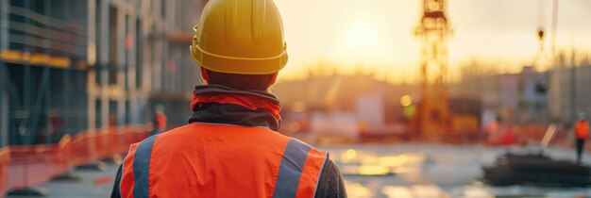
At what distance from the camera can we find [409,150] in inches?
1644

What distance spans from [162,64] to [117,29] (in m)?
15.5

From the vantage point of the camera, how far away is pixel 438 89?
6078cm

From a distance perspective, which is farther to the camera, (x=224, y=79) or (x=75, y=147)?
(x=75, y=147)

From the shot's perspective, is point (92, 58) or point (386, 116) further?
point (386, 116)

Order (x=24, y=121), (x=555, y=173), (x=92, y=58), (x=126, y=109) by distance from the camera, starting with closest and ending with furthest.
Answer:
(x=555, y=173)
(x=24, y=121)
(x=92, y=58)
(x=126, y=109)

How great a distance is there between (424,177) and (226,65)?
21.7 metres

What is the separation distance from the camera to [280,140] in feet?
7.54

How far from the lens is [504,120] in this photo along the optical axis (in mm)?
77438

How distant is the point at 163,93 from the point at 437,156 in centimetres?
2075

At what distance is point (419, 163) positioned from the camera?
3016cm

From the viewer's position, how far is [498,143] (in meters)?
44.8

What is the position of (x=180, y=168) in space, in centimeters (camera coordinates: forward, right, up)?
(222, -32, -19)

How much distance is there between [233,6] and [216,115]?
325 millimetres

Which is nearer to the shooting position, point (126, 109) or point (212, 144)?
point (212, 144)

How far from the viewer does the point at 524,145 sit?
43.3m

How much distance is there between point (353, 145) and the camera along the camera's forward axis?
46.2m

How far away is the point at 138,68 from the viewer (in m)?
44.6

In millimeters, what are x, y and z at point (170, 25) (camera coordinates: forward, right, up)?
(56688, -8789, 5140)

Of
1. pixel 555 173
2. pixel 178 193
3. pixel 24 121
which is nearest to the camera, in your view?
pixel 178 193

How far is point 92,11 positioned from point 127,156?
31487 mm

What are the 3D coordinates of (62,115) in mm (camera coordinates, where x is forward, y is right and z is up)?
(31391, -9054, -643)

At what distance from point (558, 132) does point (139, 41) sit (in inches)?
968
